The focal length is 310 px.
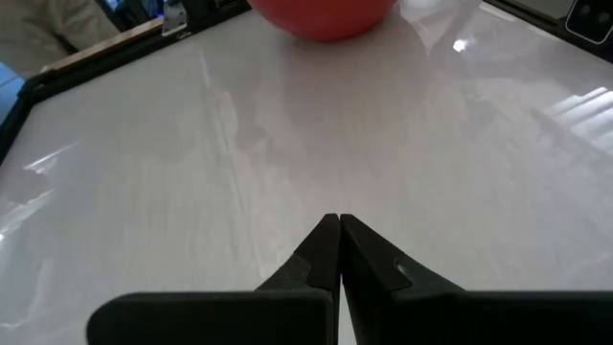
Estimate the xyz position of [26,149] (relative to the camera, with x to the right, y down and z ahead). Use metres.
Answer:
(-0.435, -0.041, 0.472)

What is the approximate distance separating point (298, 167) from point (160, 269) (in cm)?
15.3

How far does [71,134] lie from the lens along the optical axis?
462 mm

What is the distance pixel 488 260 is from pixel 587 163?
11.1 centimetres

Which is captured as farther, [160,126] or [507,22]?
[160,126]

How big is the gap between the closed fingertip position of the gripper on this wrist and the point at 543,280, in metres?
0.16

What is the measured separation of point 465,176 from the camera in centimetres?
24.6

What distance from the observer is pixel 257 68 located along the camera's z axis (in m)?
0.43

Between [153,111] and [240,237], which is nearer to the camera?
[240,237]

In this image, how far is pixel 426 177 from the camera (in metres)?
0.26

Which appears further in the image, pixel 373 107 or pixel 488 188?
pixel 373 107

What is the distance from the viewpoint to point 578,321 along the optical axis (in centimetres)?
3.6

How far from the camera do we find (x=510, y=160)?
244 mm

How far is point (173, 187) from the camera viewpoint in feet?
1.08

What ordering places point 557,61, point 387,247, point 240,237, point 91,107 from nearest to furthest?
point 387,247 → point 240,237 → point 557,61 → point 91,107

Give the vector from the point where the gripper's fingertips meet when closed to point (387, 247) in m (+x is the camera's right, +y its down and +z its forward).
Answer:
(0.010, -0.001, -0.031)

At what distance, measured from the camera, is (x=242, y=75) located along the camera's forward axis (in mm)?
432

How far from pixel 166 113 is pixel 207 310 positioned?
44.4 centimetres

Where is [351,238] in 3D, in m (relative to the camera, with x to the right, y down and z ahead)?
(0.012, 0.017, 0.086)

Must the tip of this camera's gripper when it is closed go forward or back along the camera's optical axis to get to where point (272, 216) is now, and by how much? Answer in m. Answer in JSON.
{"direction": "forward", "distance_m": 0.163}

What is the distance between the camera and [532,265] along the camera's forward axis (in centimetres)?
19.5

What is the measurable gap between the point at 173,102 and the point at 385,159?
32.0 cm

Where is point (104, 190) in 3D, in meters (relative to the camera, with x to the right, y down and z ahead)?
(-0.239, 0.017, 0.359)

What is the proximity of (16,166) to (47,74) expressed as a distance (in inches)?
10.02

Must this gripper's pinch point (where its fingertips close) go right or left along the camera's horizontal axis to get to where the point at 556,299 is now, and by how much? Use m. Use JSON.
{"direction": "right", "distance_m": 0.018}

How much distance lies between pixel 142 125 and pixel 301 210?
289 millimetres

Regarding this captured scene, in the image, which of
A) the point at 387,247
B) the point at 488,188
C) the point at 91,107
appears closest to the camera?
the point at 387,247
